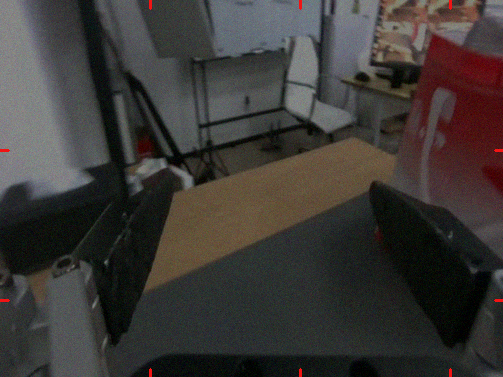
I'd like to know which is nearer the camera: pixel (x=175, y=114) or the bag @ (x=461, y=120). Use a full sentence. Of pixel (x=175, y=114) and the bag @ (x=461, y=120), the one in front from the camera's view is the bag @ (x=461, y=120).
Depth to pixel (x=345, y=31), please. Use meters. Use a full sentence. Pixel (x=345, y=31) lies at roughly 3.23m from the camera.
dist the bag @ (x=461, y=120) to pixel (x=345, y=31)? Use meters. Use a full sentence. The actual distance between the bag @ (x=461, y=120) and pixel (x=345, y=31) is close to 3.37m.
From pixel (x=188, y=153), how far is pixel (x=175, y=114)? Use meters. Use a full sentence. The Euclidean distance from pixel (x=188, y=153) to pixel (x=175, y=114) measures 0.38m.
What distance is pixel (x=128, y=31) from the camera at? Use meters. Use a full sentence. Judging by eye, pixel (x=128, y=31) is 2.40m from the camera.
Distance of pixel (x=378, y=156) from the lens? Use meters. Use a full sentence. Pixel (x=378, y=156) lies at roughly 0.80m from the camera.
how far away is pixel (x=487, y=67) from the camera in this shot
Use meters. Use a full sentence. Pixel (x=487, y=67) is at a depth of 0.28m.
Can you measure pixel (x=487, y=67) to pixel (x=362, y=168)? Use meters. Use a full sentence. The actual distance between pixel (x=487, y=67) and pixel (x=362, y=168) is close to 0.46m.
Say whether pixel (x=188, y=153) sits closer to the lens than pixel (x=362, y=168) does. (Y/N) N
